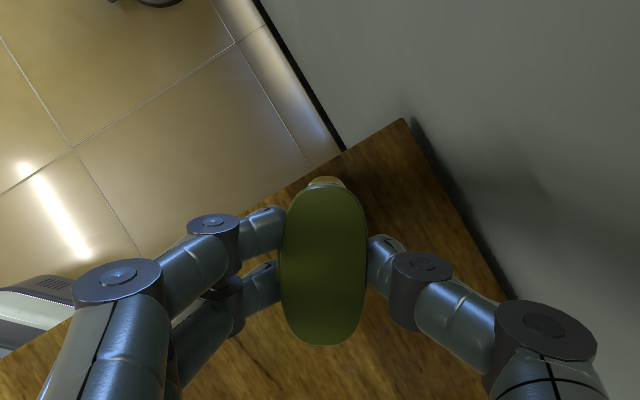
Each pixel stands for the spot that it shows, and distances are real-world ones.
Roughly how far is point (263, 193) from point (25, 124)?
2.508 ft

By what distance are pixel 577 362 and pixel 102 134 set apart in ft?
3.98

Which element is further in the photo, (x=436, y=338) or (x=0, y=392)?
(x=0, y=392)

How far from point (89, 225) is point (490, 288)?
3.804 ft

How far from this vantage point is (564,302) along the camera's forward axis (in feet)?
0.64

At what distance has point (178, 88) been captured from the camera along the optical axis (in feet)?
3.26

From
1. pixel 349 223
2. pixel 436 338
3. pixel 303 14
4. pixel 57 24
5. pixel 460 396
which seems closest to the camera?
pixel 436 338

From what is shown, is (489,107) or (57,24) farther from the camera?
(57,24)

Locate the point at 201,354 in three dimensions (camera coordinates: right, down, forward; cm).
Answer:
(-3.3, 4.3, 9.1)

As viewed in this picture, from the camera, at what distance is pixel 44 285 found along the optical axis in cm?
94.4

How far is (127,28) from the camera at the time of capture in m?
0.98

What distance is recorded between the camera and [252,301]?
0.11m

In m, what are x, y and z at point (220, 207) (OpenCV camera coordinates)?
(-0.309, 0.023, 1.023)

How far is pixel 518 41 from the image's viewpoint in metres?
0.12

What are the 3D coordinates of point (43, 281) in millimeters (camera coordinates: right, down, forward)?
(-808, 238, 964)

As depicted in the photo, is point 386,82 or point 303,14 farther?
point 303,14

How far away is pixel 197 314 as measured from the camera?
9.7cm

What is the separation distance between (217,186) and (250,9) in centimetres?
53.3

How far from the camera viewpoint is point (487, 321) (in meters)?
0.08

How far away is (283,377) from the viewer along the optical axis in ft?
0.89

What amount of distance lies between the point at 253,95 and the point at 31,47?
687 millimetres

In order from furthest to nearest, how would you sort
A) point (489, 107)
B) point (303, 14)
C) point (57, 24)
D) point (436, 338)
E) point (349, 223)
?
point (57, 24) > point (303, 14) > point (489, 107) > point (349, 223) > point (436, 338)
